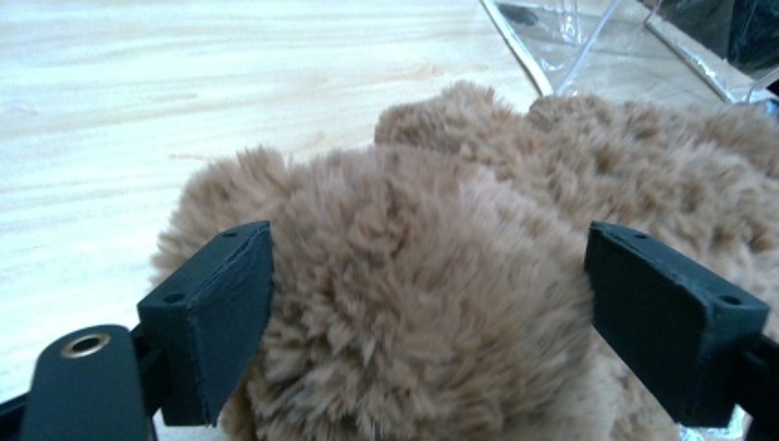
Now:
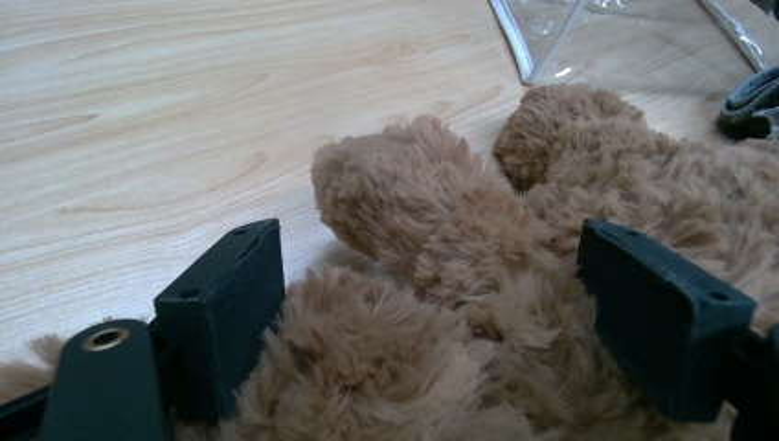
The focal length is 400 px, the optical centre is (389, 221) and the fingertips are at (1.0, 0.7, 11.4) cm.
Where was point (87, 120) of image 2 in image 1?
[191, 97]
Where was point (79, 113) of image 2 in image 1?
[185, 92]
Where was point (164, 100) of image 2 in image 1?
[249, 89]
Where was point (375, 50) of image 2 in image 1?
[412, 70]
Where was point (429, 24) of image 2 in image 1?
[455, 56]
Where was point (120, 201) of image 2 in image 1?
[214, 153]
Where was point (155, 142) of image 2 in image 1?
[241, 117]
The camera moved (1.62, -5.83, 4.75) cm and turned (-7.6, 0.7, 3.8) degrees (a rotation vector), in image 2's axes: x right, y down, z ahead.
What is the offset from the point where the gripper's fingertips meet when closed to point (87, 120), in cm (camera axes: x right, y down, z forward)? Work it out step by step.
Same point in image 1: (191, 97)
Lens distortion: small
Without the rotation = (191, 97) rotated by (7.6, -0.7, -3.8) degrees = (165, 50)
Disparity in x = 165 − 87 = 78 px
Pixels from centre = 165 − 389 = -224 px
Depth = (focal length × move right − pixels from centre × move ahead) ÷ disparity = (400 × 1.62 − (-224) × 4.75) ÷ 78 = (648 − (-1064)) ÷ 78 = 1712 ÷ 78 = 21.9 cm
Right of the camera ≈ -16.8 cm
Down from the camera ≈ -5.6 cm
From the fingertips = (right, down, depth) − fingertips = (-16.8, -5.6, 21.9) − (1.0, 0.7, 11.4) = (-17.8, -6.3, 10.5) cm
Is that point where the fingertips would close? no
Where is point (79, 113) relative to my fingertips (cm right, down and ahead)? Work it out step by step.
Same point in image 1: (185, 92)
Lens distortion: small
Without the rotation = (185, 92) rotated by (7.6, -0.7, -3.8) degrees = (158, 45)
Disparity in x = 158 − 79 = 79 px
Pixels from centre = 158 − 389 = -231 px
Depth = (focal length × move right − pixels from centre × move ahead) ÷ disparity = (400 × 1.62 − (-231) × 4.75) ÷ 79 = (648 − (-1097.25)) ÷ 79 = 1745.25 ÷ 79 = 22.1 cm
Right of the camera ≈ -17.3 cm
Down from the camera ≈ -6.1 cm
From the fingertips = (right, down, depth) − fingertips = (-17.3, -6.1, 22.1) − (1.0, 0.7, 11.4) = (-18.3, -6.8, 10.7) cm
Is that point where the fingertips would close? no
